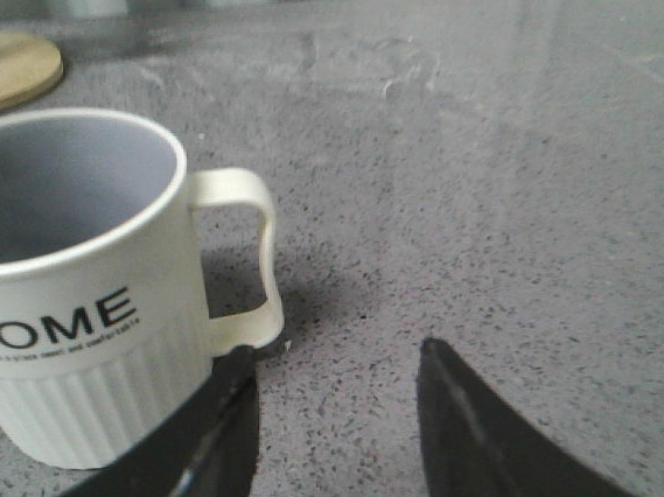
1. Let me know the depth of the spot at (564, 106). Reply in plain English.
The spot at (564, 106) is at a depth of 40.4 centimeters.
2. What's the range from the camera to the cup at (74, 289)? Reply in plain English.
The cup at (74, 289) has a depth from the camera of 14.5 centimeters.
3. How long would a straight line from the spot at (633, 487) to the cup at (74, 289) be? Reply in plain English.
Measured point to point, the spot at (633, 487) and the cup at (74, 289) are 18.7 centimeters apart.
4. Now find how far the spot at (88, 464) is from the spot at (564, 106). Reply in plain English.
Measured in 3D, the distance from the spot at (564, 106) to the spot at (88, 464) is 36.5 centimeters.
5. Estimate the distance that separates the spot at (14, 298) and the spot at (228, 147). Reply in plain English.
The real-world distance between the spot at (14, 298) and the spot at (228, 147) is approximately 23.0 centimeters.
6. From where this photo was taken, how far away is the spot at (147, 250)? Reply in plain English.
The spot at (147, 250) lies at roughly 15.4 centimeters from the camera.
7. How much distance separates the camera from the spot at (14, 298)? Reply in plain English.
Relative to the camera, the spot at (14, 298) sits at a depth of 14.0 centimeters.
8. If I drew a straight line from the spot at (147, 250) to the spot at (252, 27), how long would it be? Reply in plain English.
The spot at (147, 250) and the spot at (252, 27) are 40.7 centimeters apart.
